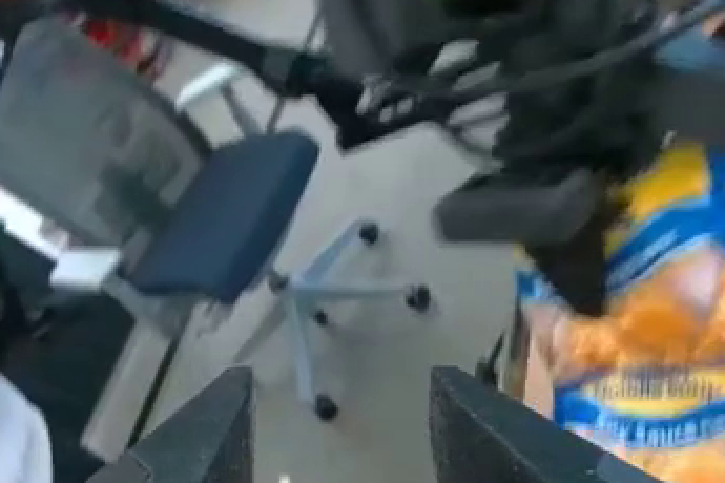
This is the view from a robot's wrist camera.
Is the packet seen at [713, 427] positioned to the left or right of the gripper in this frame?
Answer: right
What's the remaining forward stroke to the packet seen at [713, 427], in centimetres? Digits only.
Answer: 21.7
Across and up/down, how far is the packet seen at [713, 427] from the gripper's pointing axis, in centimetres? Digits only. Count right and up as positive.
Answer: (22.1, -14.9)
